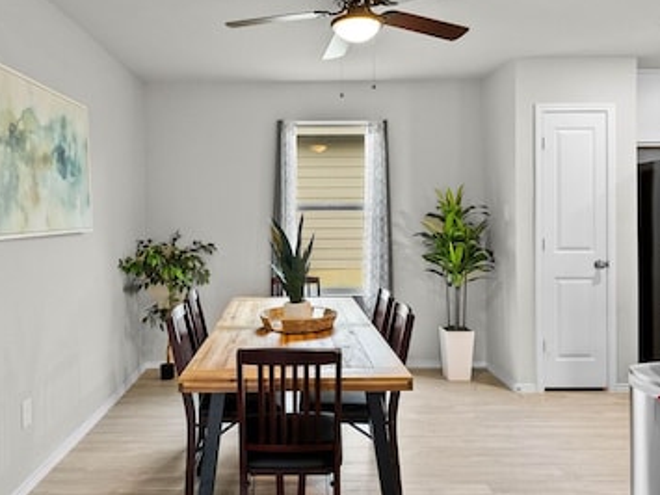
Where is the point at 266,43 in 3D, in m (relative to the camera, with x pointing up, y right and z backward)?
(1.42, -0.45, -4.22)

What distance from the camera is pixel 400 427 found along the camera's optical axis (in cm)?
412

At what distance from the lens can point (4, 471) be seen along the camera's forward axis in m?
2.81

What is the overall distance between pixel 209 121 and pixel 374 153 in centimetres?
154

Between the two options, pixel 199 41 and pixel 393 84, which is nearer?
pixel 199 41

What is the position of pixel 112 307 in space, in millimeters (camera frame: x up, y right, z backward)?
(-458, -1665, -4610)

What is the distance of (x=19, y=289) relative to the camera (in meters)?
2.98

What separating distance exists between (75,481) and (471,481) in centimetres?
208

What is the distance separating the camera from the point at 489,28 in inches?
159

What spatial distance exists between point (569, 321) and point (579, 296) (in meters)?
0.20

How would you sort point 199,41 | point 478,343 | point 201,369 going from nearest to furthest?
point 201,369
point 199,41
point 478,343

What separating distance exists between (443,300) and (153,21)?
349cm

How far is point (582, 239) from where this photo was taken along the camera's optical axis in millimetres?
4929

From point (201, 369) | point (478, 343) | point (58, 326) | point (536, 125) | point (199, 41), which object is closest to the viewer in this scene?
point (201, 369)

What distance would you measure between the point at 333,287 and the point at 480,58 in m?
2.36

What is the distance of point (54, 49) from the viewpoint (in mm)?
3370

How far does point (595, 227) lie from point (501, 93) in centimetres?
131

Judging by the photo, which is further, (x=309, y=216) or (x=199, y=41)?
(x=309, y=216)

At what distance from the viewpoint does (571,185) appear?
4906 mm

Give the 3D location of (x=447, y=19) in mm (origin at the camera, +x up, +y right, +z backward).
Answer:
(1419, 721, -3829)

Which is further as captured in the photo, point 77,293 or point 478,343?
point 478,343

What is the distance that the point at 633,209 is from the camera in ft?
16.2

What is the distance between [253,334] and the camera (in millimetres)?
3006
